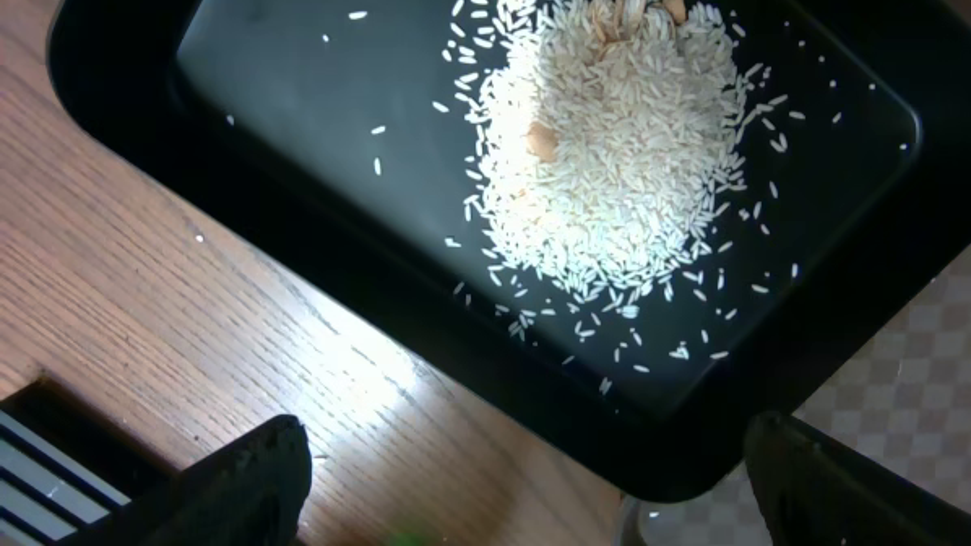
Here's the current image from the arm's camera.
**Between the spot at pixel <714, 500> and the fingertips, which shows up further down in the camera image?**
The spot at pixel <714, 500>.

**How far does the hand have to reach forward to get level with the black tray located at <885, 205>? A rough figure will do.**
12 centimeters.

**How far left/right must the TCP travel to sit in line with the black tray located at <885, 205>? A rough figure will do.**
14 centimeters to the right.

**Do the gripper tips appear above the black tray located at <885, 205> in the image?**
No.

